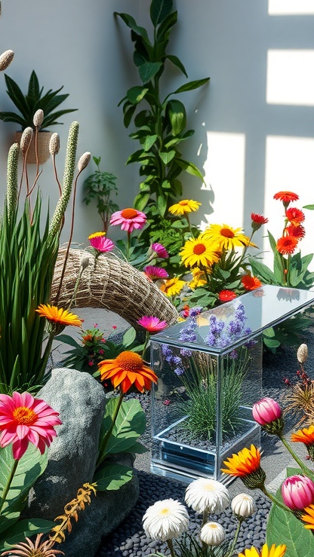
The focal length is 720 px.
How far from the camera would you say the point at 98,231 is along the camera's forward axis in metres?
5.51

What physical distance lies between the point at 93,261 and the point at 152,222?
2.37 metres

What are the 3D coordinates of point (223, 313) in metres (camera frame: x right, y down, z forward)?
(0.27, 0.14, 2.86)

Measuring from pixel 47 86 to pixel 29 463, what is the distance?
3.46 metres

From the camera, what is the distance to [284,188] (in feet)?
16.8

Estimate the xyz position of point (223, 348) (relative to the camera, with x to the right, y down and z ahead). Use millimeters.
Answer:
(227, 238, 2450)

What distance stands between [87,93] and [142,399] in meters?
2.77

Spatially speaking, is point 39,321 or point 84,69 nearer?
point 39,321

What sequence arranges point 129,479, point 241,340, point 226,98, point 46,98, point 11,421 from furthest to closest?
point 226,98
point 46,98
point 241,340
point 129,479
point 11,421

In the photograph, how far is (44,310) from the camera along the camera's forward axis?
2088 mm

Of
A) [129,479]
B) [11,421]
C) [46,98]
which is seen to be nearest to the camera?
[11,421]

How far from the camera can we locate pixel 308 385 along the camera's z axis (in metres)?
2.33

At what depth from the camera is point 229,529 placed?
7.21 feet

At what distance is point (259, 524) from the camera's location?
2.22 metres

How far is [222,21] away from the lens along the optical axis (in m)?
5.15

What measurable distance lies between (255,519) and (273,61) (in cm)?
358

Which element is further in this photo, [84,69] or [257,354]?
[84,69]

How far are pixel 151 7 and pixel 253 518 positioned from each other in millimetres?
4067

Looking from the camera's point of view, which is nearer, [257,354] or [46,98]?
[257,354]

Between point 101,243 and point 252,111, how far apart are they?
2669 mm

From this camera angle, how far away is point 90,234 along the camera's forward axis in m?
5.43

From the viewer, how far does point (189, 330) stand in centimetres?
262

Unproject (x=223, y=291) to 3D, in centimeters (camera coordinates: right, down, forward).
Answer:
(32, 6, 343)
